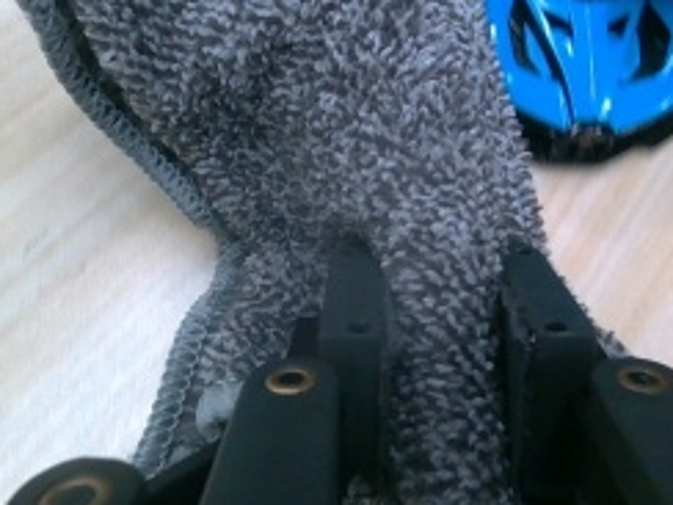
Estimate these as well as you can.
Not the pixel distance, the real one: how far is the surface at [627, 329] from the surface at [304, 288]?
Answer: 8cm
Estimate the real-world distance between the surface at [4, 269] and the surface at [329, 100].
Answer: 8cm
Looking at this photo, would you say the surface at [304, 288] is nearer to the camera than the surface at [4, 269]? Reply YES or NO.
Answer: YES
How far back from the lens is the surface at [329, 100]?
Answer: 8cm
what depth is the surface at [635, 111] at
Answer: 13cm
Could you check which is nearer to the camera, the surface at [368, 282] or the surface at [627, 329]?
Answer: the surface at [368, 282]
